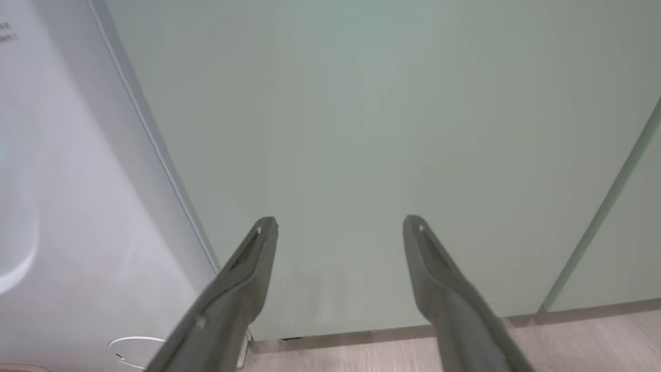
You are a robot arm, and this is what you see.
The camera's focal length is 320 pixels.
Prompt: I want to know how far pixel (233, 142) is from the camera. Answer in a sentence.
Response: From the lens, pixel (233, 142) is about 26.2 centimeters away.

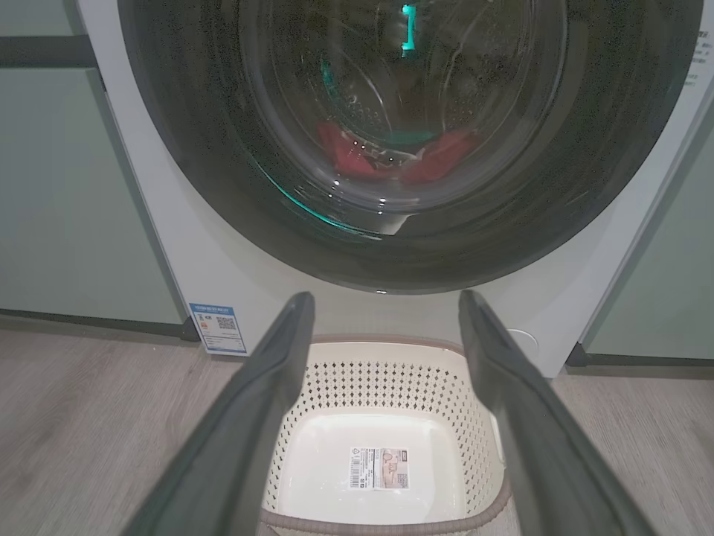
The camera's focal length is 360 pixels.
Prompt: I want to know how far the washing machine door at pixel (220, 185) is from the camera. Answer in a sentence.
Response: From the lens, the washing machine door at pixel (220, 185) is about 42.6 centimeters away.

